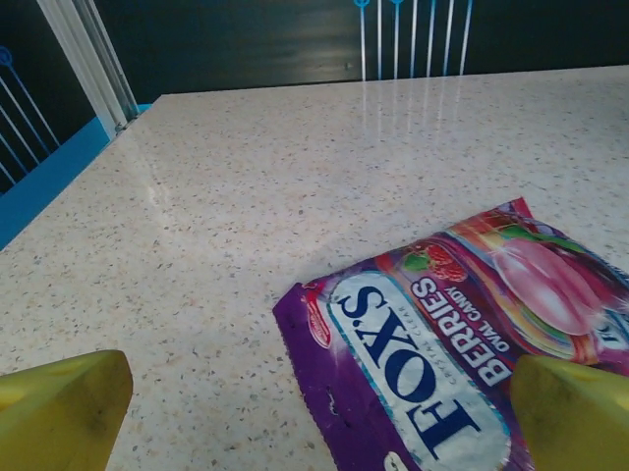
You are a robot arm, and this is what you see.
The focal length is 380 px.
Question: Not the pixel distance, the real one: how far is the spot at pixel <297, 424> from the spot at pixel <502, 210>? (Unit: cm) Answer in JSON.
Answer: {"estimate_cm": 15.9}

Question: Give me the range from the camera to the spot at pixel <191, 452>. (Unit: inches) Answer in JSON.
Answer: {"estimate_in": 6.3}

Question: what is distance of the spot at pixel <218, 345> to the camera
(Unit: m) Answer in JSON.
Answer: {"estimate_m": 0.199}

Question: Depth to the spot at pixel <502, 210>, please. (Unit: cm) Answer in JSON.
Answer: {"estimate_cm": 21.7}

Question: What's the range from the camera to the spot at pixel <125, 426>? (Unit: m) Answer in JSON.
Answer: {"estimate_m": 0.173}

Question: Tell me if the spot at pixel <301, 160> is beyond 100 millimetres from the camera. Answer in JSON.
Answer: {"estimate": true}

